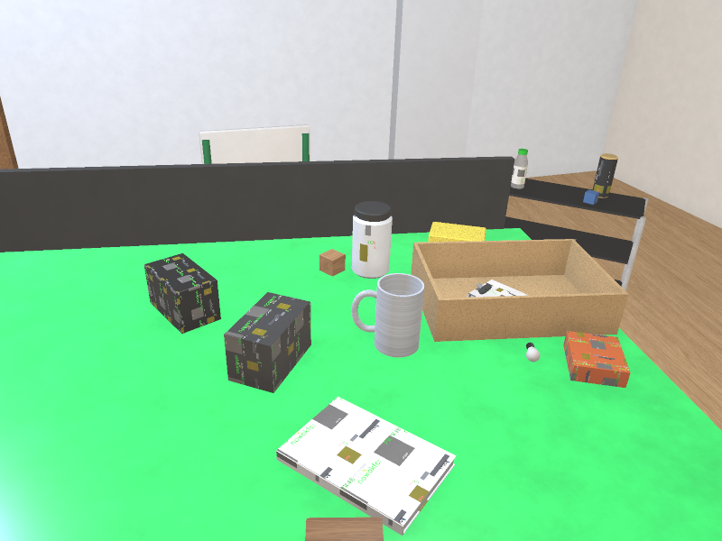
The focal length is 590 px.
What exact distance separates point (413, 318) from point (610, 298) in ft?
1.041

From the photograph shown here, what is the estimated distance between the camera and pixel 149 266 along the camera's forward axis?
944 millimetres

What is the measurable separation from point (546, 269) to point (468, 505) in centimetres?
57.6

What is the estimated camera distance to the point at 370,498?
0.627 meters

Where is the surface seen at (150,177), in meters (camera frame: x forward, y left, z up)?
(1.215, 0.436, 0.193)

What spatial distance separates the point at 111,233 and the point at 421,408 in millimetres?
822

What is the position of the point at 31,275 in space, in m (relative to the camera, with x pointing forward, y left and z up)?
(1.056, 0.592, -0.009)

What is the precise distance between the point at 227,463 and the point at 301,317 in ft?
0.757

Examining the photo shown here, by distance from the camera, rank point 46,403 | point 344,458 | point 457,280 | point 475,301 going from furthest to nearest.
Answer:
point 457,280
point 475,301
point 46,403
point 344,458

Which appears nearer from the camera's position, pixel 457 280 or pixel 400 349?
pixel 400 349

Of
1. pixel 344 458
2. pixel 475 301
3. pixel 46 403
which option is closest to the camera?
pixel 344 458

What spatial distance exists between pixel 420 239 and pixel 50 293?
0.704 m

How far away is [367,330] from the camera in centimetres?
88.9

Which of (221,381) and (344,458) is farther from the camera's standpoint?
(221,381)

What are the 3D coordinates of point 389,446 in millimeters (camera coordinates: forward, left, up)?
(694, -34, -208)

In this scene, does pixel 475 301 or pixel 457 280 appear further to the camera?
pixel 457 280

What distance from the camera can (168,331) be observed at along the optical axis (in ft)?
3.001

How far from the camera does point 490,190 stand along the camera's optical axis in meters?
1.367

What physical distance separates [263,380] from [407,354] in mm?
218

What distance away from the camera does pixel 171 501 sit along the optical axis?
633mm

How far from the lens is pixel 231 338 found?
0.775m

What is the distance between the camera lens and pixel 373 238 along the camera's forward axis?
40.82 inches

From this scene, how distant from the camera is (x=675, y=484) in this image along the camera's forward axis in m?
0.675
